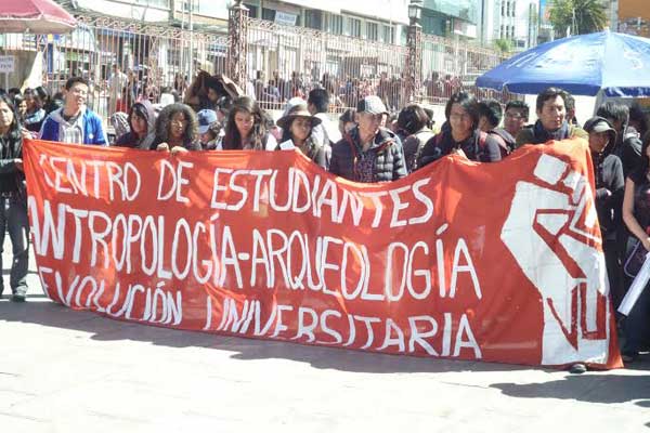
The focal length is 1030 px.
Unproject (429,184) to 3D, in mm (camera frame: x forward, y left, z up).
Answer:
(7004, -712, 218)

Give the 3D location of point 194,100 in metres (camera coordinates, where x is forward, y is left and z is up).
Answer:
(12.03, 1.53, 1.36)

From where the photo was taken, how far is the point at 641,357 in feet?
23.2

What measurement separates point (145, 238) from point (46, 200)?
3.60 ft

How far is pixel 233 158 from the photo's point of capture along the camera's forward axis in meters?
7.80

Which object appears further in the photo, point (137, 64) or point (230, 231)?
point (137, 64)

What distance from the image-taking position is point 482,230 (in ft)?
22.4

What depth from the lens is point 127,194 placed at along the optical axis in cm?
823

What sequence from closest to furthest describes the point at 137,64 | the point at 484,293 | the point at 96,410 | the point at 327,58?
the point at 96,410, the point at 484,293, the point at 137,64, the point at 327,58

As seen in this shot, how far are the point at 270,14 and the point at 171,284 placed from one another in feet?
132

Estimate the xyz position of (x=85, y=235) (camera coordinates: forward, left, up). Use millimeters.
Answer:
(8414, 1965, -155)

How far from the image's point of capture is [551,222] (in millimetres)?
6652

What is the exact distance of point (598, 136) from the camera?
7.60 meters

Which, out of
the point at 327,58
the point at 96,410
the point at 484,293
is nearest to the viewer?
the point at 96,410

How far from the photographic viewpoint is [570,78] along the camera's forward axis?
31.4ft

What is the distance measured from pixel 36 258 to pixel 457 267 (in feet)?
12.4

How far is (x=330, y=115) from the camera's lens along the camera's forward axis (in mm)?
22188

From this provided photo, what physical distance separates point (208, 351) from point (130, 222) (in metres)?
1.59

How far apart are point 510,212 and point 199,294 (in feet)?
8.15

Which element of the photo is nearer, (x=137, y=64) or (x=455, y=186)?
(x=455, y=186)

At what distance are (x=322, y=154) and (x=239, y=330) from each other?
5.35ft

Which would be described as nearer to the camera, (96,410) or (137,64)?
(96,410)

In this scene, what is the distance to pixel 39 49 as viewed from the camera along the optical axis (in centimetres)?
1692
